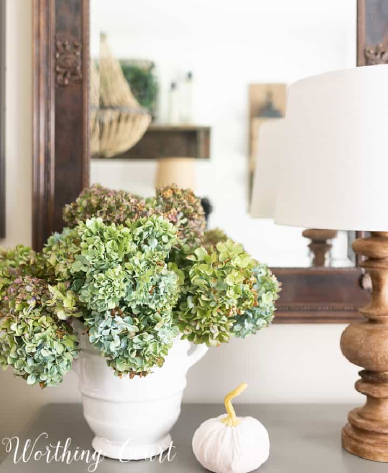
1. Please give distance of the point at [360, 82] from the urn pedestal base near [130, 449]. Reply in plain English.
Straight-line distance, the point at [360, 82] to the urn pedestal base near [130, 449]: 0.73m.
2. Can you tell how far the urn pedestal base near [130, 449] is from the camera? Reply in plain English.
As far as I can tell, the urn pedestal base near [130, 449] is 1.33m from the camera.
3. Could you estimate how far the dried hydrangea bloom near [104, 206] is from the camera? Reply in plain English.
As far as I can tell, the dried hydrangea bloom near [104, 206] is 1.32m from the camera.
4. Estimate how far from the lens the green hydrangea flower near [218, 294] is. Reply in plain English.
In camera coordinates, the green hydrangea flower near [218, 294] has a depth of 1.22m.
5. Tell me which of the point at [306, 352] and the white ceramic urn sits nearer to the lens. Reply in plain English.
Of the point at [306, 352] and the white ceramic urn, the shallower in depth is the white ceramic urn.
